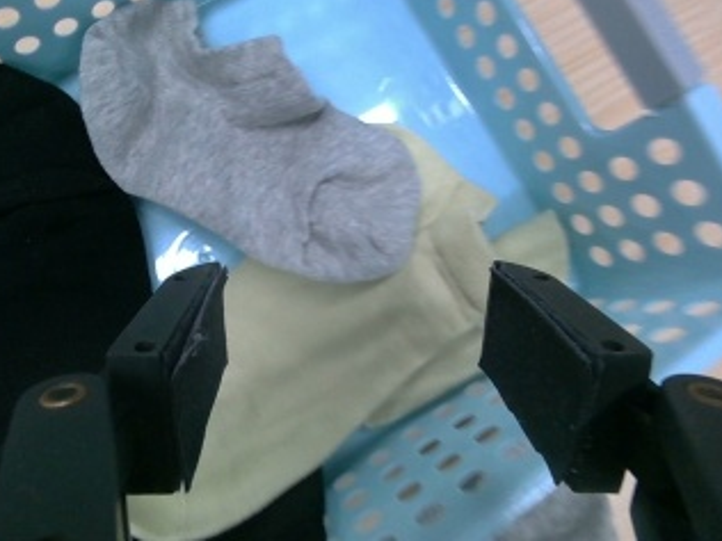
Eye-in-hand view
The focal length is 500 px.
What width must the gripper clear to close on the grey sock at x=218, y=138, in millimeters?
67 millimeters.
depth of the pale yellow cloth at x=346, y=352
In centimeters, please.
18.9 centimeters.
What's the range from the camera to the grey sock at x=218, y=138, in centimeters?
18.5 centimeters.
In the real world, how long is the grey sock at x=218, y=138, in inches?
5.3 inches.
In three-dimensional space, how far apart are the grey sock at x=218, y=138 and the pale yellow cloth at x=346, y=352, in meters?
0.094 meters.
